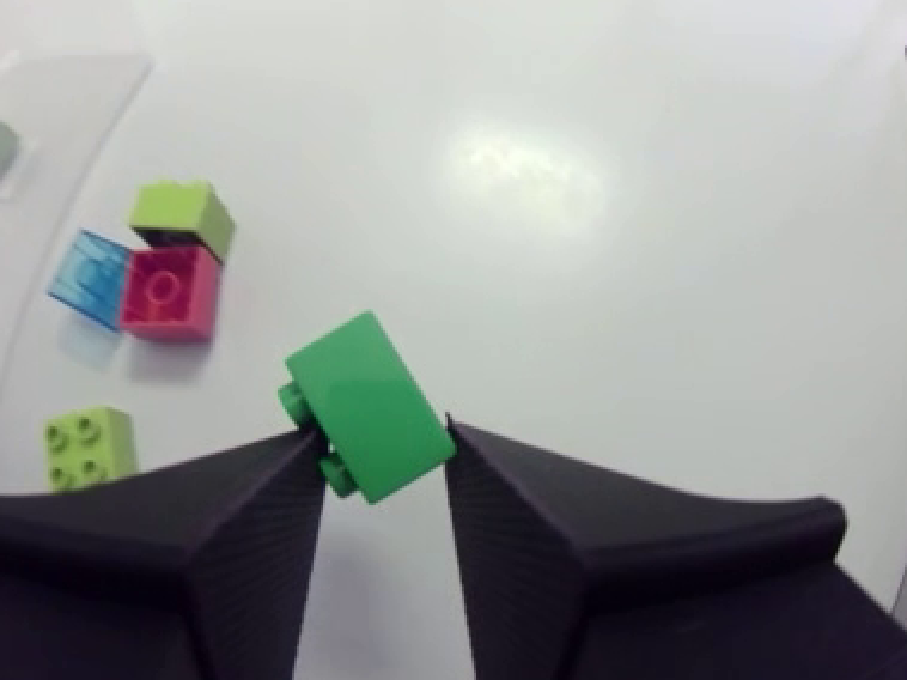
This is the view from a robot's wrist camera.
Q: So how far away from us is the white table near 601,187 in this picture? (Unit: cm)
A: 21.3 centimeters
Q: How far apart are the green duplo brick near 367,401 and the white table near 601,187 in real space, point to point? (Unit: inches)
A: 6.5 inches
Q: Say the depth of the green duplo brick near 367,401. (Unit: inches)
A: 3.6 inches
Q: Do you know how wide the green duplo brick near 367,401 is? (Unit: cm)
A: 1.8 centimeters
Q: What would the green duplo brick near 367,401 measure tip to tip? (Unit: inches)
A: 1.2 inches
